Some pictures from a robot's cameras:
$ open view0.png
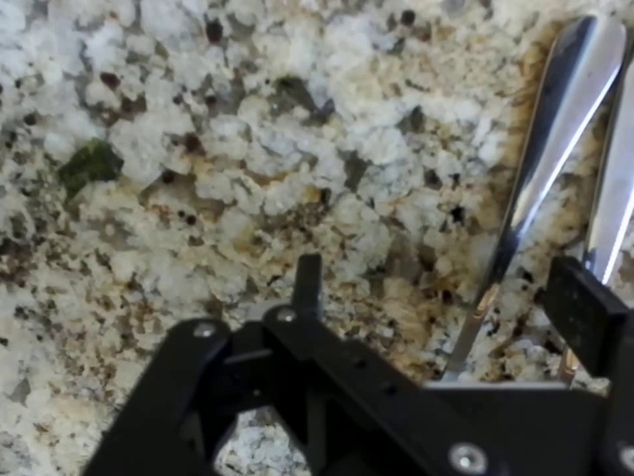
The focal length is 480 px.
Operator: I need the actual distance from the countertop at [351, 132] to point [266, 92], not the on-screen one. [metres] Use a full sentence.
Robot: The countertop at [351, 132] and point [266, 92] sit about 0.031 meters from each other.
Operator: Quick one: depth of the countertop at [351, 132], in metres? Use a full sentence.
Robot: The camera sees the countertop at [351, 132] at a depth of 0.162 meters.
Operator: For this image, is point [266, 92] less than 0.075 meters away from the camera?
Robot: Nope
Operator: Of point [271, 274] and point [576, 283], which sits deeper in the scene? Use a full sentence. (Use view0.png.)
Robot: Comparing point [271, 274] with point [576, 283], the object at greater depth is point [271, 274].
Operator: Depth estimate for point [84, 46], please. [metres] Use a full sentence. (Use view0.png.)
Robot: Measured from the camera, point [84, 46] is 0.166 meters away.
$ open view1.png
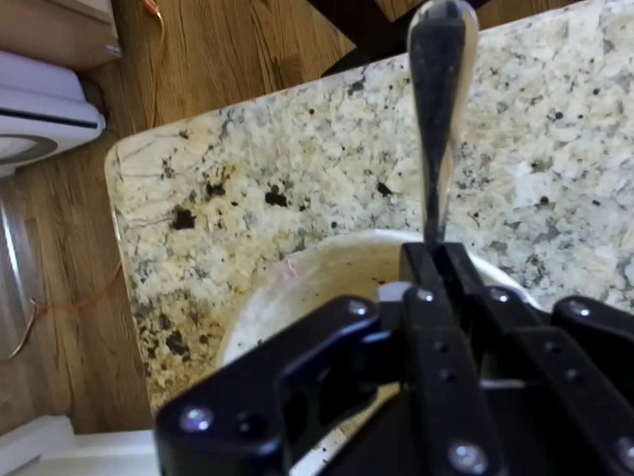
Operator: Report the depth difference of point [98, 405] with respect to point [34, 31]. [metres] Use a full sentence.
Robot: Point [98, 405] is more remote from the camera than point [34, 31] by 0.458 meters.
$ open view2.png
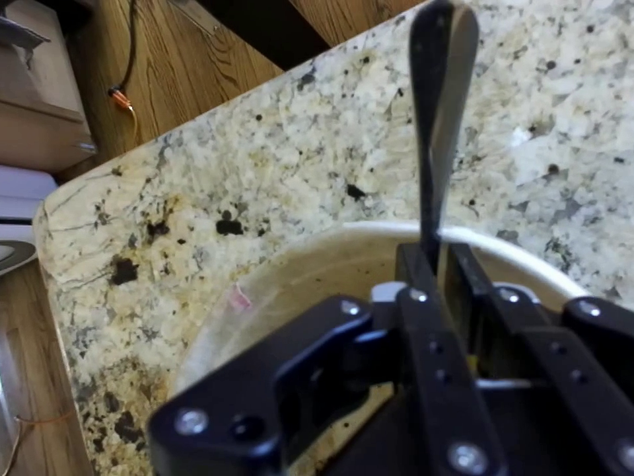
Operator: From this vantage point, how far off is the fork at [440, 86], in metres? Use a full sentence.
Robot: The camera is separated from the fork at [440, 86] by 0.145 meters.
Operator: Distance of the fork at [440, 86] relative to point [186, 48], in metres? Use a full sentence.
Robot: In the real scene, point [186, 48] and the fork at [440, 86] are separated by 1.417 meters, point to point.
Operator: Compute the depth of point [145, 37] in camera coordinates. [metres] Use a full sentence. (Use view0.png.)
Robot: Point [145, 37] sits 0.162 meters from the camera.
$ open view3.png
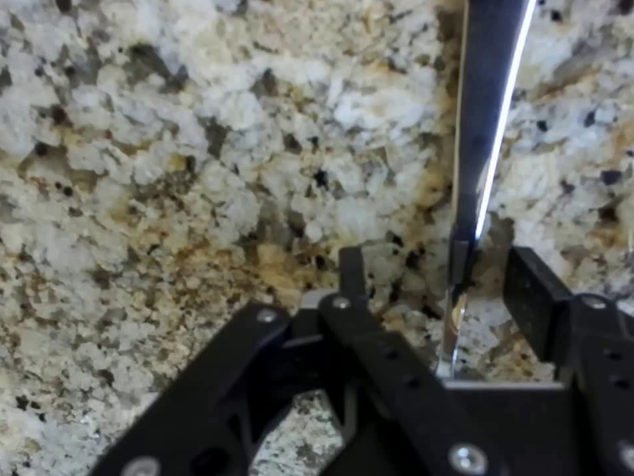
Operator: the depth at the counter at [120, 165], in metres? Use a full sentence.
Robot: The counter at [120, 165] is at a depth of 0.178 meters.
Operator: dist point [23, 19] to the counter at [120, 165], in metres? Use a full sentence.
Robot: distance from point [23, 19] to the counter at [120, 165] is roughly 0.054 meters
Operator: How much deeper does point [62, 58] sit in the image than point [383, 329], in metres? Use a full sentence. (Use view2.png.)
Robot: The camera's distance to point [62, 58] is greater than its distance to point [383, 329] by 1.367 meters.
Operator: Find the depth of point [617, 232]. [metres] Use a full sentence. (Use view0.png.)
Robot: Along the camera's viewing axis, point [617, 232] is 0.155 meters out.
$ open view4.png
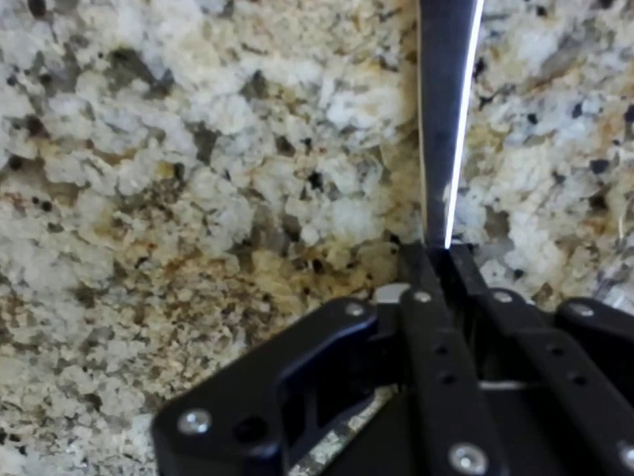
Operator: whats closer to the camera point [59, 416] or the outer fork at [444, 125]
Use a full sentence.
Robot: Comparing point [59, 416] and the outer fork at [444, 125], the smaller distance from the camera belongs to the outer fork at [444, 125].
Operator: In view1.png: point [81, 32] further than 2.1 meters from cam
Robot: Nope
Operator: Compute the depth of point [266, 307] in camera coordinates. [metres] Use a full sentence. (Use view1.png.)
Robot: Along the camera's viewing axis, point [266, 307] is 0.291 meters out.
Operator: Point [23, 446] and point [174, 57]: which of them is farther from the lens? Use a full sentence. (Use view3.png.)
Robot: Of point [23, 446] and point [174, 57], the camera is farther from point [23, 446].
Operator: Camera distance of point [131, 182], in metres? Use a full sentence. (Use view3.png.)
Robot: The image puts point [131, 182] at a depth of 0.180 meters.
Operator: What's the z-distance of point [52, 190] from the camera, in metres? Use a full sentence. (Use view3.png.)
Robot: Point [52, 190] lies at roughly 0.187 meters from the camera.
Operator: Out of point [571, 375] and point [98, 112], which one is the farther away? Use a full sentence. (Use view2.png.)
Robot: Comparing point [571, 375] with point [98, 112], the object at greater depth is point [98, 112].
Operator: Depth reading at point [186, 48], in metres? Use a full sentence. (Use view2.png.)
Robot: The distance from the camera to point [186, 48] comes out to 1.410 meters.
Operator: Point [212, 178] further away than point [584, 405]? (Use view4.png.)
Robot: Yep
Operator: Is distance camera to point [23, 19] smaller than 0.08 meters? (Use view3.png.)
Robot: Nope
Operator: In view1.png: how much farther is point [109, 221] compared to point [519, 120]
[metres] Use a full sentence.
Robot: The front-to-back separation from point [519, 120] back to point [109, 221] is 1.410 meters.
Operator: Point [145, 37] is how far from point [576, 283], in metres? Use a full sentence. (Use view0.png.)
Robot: A straight line from point [576, 283] to point [145, 37] would be 0.156 meters long.
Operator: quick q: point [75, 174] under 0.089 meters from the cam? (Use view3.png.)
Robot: Nope
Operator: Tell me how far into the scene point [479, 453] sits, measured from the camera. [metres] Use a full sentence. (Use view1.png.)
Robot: The range from the camera to point [479, 453] is 0.068 meters.
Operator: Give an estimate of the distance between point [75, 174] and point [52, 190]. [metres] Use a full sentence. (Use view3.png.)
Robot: Point [52, 190] lies at a distance from point [75, 174] of about 0.013 meters.
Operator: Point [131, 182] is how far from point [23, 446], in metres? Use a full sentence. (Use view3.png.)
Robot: Measured in 3D, the distance from point [23, 446] to point [131, 182] is 0.146 meters.
